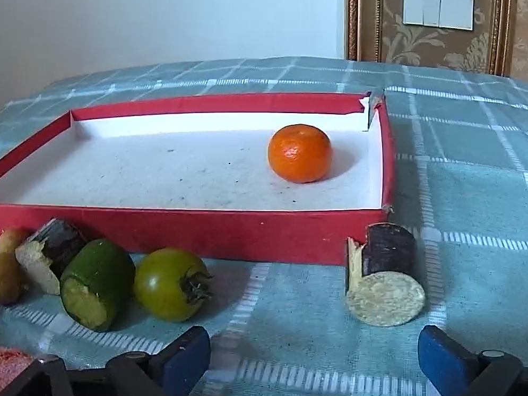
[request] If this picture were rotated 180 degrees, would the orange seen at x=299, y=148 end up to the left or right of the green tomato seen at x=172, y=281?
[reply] Left.
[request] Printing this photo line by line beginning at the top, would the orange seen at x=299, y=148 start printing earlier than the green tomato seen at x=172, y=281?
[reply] Yes.
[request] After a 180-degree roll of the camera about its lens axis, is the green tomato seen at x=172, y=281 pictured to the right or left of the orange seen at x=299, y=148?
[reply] Right.
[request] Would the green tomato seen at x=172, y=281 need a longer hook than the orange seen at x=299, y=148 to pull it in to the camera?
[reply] No.
